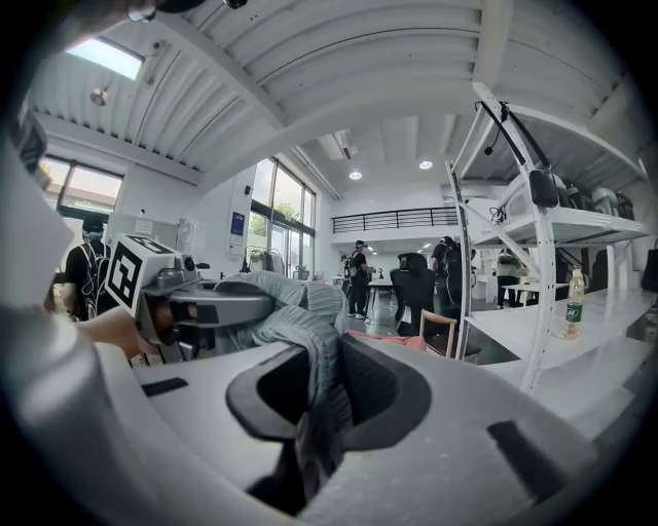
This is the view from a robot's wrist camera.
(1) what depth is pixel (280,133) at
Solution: approx. 1.277 meters
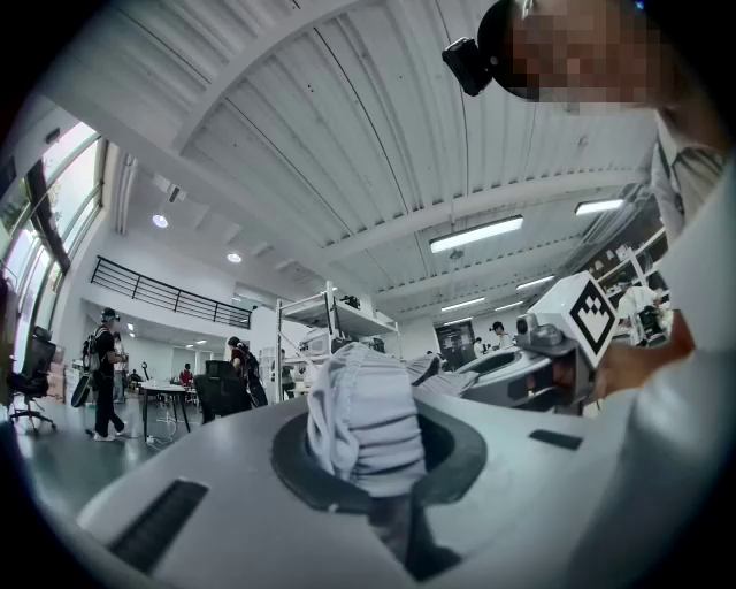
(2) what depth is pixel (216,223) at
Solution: approx. 4.770 meters
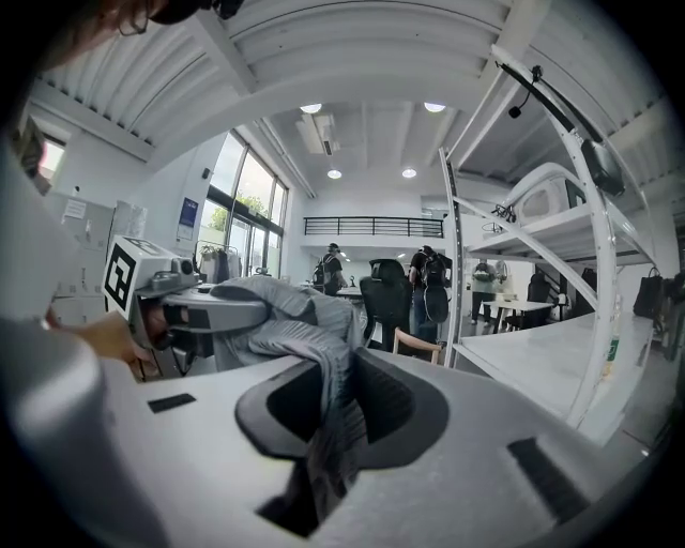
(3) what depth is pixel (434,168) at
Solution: approx. 5.905 meters
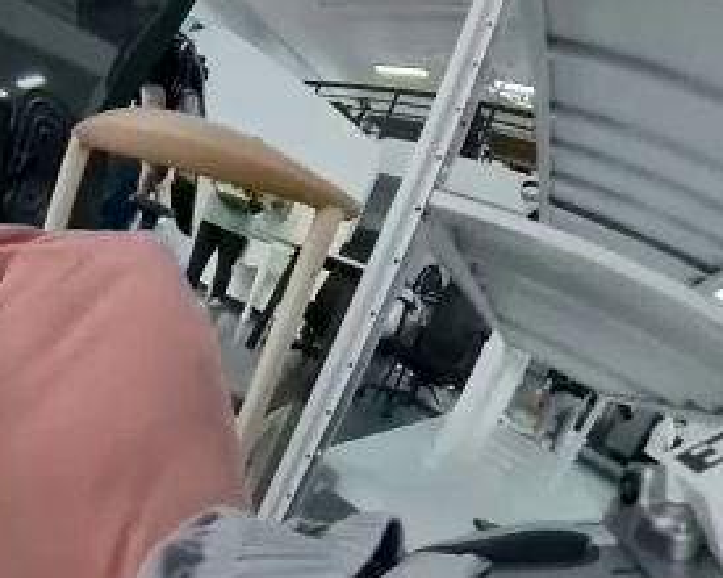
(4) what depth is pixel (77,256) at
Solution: approx. 0.194 meters
